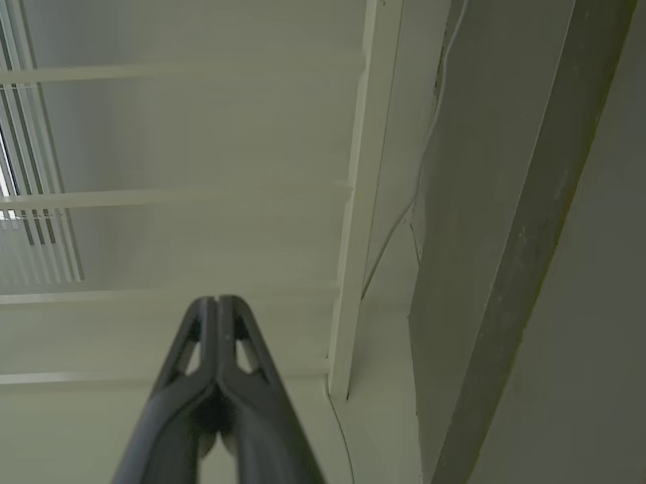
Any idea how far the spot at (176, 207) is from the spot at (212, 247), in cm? 12.1 cm
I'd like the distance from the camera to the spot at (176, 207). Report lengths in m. 1.004 m
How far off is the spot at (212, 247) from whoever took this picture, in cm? 105.9 cm
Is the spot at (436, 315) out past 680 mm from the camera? Yep
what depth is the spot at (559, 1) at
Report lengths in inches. 25.3 in
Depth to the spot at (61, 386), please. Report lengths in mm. 933 mm
